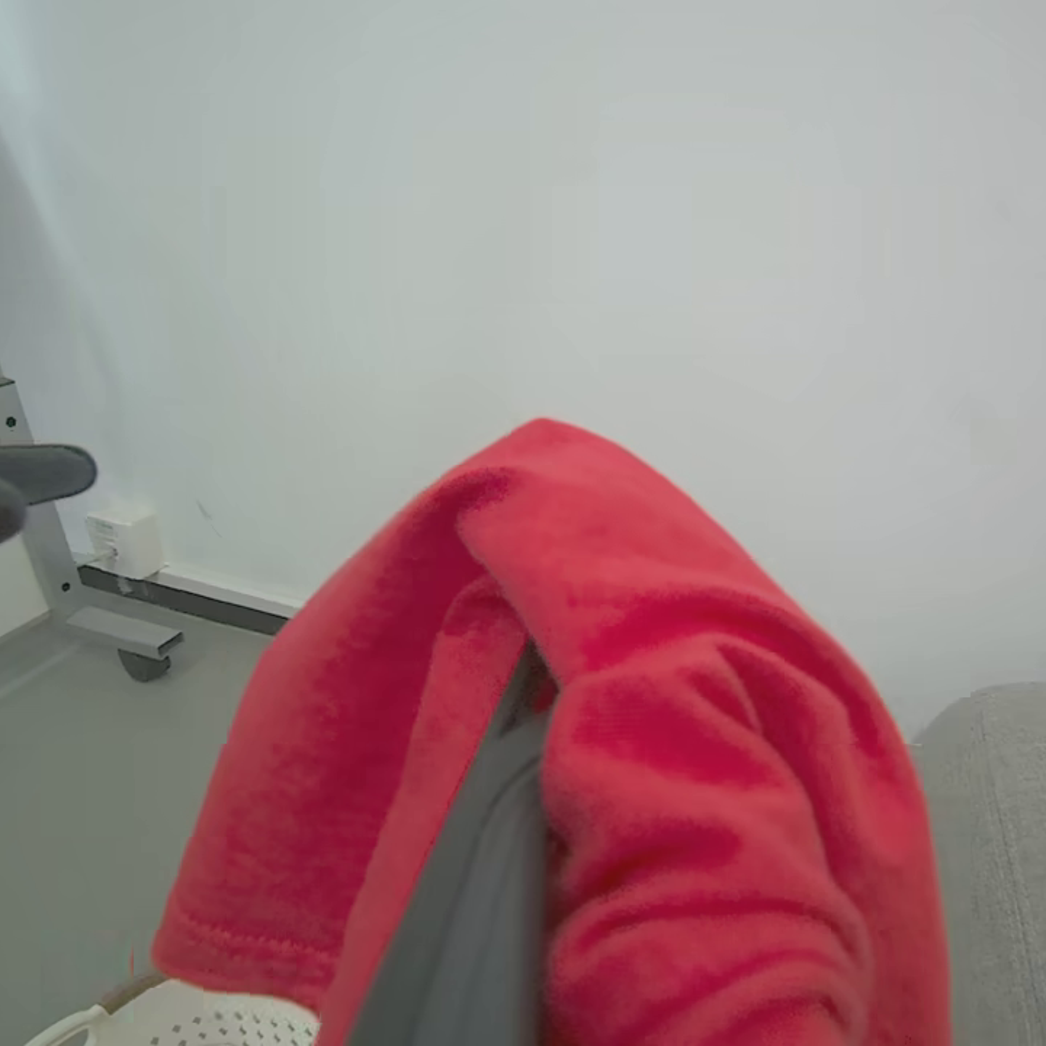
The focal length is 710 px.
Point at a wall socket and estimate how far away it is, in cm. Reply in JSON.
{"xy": [124, 539], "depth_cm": 94.9}
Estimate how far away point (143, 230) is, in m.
0.773
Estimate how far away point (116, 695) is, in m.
0.880
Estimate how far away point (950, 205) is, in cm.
51.7
